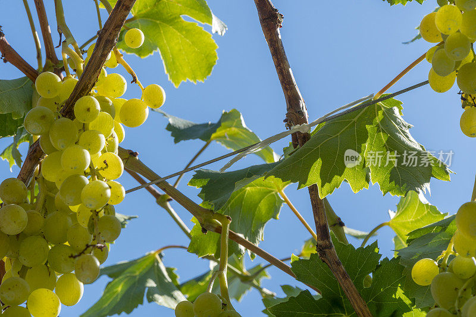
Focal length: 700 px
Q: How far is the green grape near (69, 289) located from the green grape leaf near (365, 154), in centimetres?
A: approx 24.5cm
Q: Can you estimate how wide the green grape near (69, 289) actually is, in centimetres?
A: Approximately 1.8cm.
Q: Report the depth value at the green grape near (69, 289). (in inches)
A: I'd estimate 15.0in.
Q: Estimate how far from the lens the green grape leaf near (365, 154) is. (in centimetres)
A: 52.3cm from the camera.
